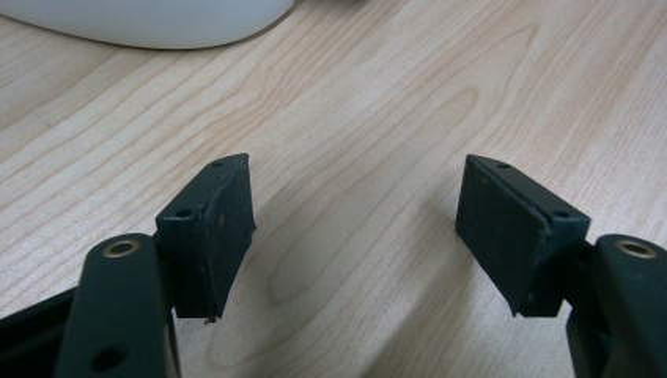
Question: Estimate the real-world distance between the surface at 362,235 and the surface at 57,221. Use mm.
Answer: 95

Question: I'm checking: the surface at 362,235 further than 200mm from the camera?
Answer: Nope.

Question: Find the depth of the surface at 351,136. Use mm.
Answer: 119

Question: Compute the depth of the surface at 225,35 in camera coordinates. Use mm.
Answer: 134

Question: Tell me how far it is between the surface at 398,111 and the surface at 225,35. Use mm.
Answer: 74

